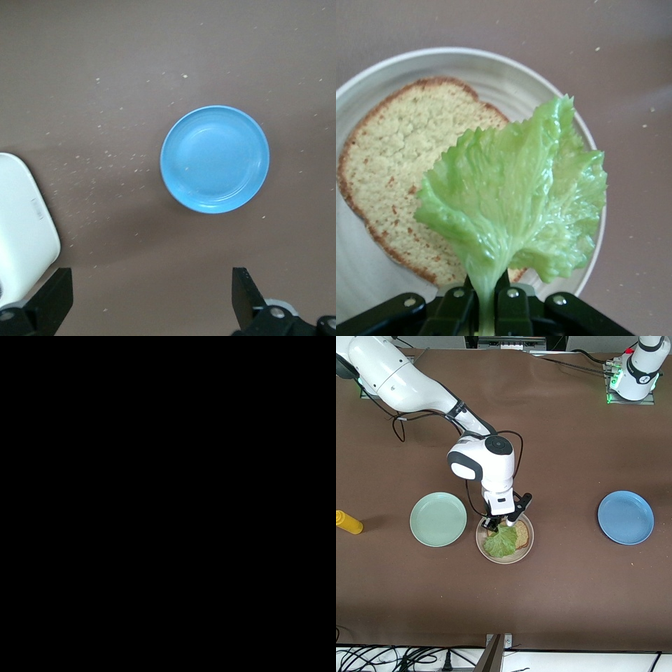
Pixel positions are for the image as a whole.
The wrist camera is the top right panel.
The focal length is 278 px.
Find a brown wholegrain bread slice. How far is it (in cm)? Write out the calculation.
Pixel: (405, 190)
Opposite edges: (390, 257), (441, 78)
Size in the image = √((441 - 390)² + (257 - 78)²) = 186 px
Actual size ≈ 11.1 cm
Depth = focal length × actual size / size in the image = 278 × 11.1 / 186 = 16.6 cm
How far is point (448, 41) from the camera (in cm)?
19.3
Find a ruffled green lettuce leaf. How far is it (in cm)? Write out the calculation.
Pixel: (519, 203)
Opposite edges: (453, 249), (606, 176)
Size in the image = √((606 - 453)² + (249 - 176)²) = 170 px
Actual size ≈ 8.3 cm
Depth = focal length × actual size / size in the image = 278 × 8.3 / 170 = 13.6 cm
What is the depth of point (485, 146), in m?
0.128
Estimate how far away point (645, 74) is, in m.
0.258
